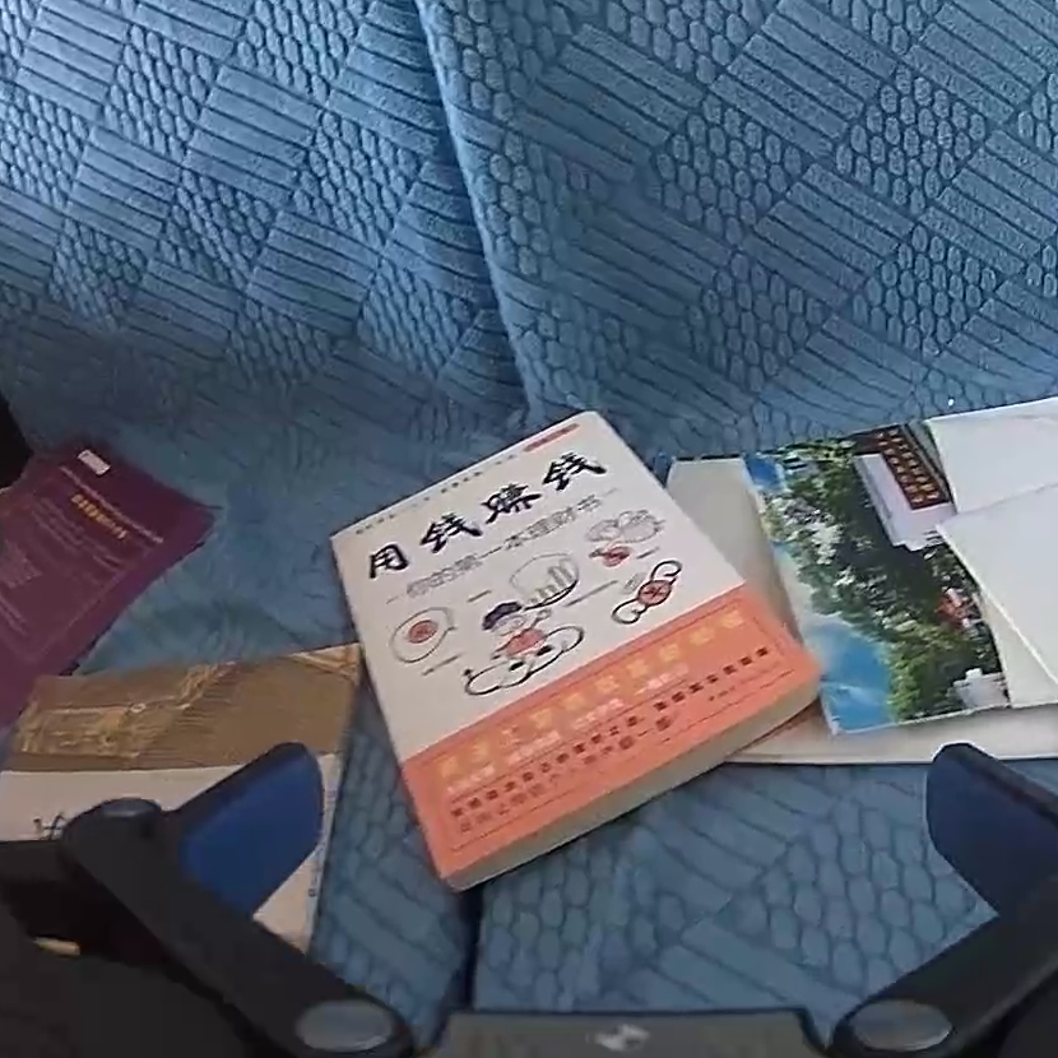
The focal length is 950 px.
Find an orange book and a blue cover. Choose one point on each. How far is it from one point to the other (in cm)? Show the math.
Orange book: pixel (564, 650), depth ≈ 34.7 cm
Blue cover: pixel (352, 121), depth ≈ 39.7 cm
Offset across the image ≈ 26.0 cm
Depth offset = 39.7 − 34.7 = 5.0 cm
Total distance = √(offset across the image² + depth offset²) = √(26.0² + 5.0²) = 26.5 cm
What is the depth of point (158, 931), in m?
0.066
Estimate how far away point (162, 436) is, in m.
0.515
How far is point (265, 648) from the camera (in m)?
0.395
